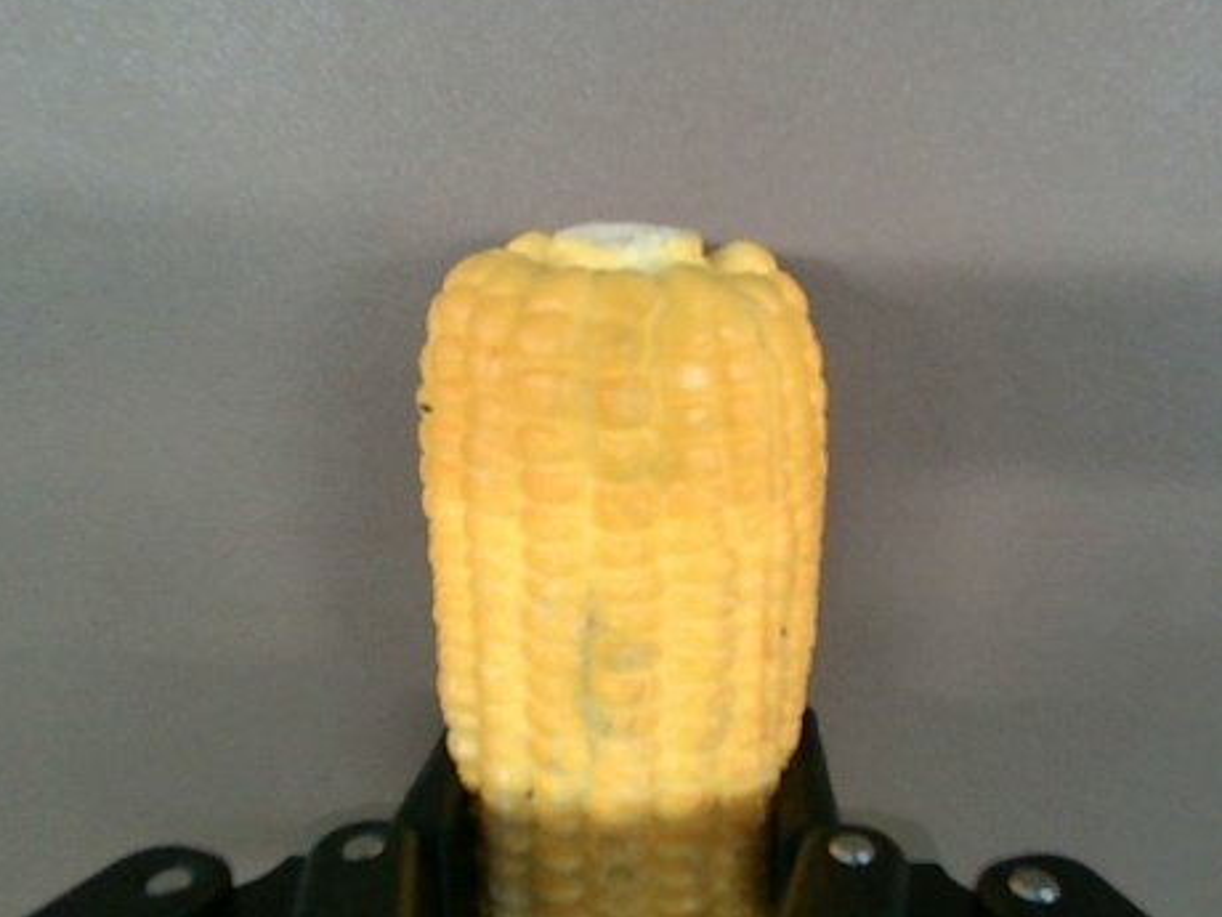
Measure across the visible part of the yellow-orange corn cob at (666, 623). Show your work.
Real size: about 4.5 cm
Endpoints: (439, 631), (813, 619)
Size in pixels = sqrt((813 - 439)^2 + (631 - 619)^2) = 374 px
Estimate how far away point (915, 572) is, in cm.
15.9
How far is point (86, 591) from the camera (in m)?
0.159
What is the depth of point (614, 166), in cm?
14.5
